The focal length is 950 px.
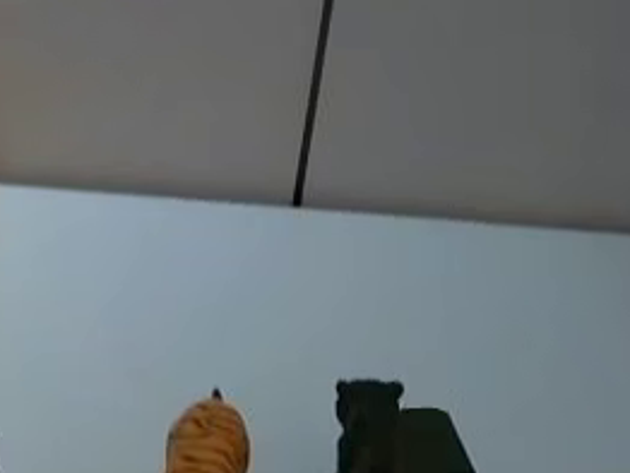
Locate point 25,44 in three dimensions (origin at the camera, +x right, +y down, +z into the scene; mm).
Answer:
(-134, -89, 426)

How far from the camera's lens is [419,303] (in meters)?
0.433

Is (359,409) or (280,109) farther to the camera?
(280,109)

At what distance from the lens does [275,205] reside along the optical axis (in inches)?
19.03

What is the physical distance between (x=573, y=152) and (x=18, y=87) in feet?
0.883

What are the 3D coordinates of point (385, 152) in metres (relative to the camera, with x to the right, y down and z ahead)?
(0.033, -0.041, 0.472)

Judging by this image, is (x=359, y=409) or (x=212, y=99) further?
(x=212, y=99)

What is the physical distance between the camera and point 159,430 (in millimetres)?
340

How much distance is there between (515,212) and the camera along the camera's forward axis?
50.0 cm

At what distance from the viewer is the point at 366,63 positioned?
442 mm

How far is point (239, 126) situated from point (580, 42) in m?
0.158

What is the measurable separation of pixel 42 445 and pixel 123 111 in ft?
0.608

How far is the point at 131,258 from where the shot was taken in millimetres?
420

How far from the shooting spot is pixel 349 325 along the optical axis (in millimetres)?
412

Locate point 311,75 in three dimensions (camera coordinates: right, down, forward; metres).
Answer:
(-0.003, -0.075, 0.445)

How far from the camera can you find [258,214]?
465mm

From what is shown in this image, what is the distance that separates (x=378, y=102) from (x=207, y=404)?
21.4cm

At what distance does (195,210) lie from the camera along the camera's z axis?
46.1cm

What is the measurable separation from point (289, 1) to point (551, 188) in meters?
0.166

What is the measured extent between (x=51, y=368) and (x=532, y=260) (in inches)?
9.39
